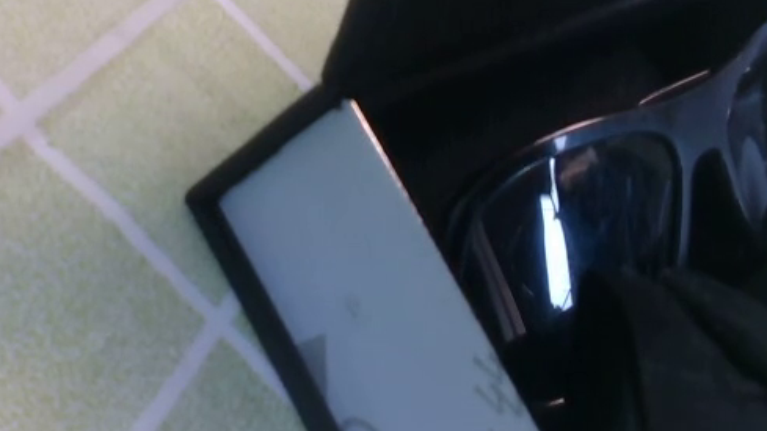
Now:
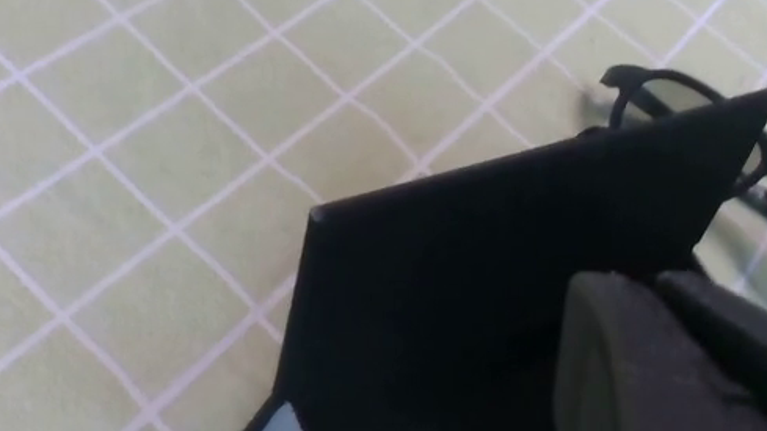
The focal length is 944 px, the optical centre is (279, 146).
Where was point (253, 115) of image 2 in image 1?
out of view
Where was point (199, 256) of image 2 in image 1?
out of view
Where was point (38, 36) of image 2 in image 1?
out of view
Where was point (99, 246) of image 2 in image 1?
out of view
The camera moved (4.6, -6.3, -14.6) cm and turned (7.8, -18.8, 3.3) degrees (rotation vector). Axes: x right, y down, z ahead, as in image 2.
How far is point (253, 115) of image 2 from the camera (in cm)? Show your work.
Match in image 1: out of view, so can't triangulate
Depth by eye ~ 36.4 cm
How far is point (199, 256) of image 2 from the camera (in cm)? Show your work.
Match in image 1: out of view, so can't triangulate
Depth by eye ~ 31.2 cm
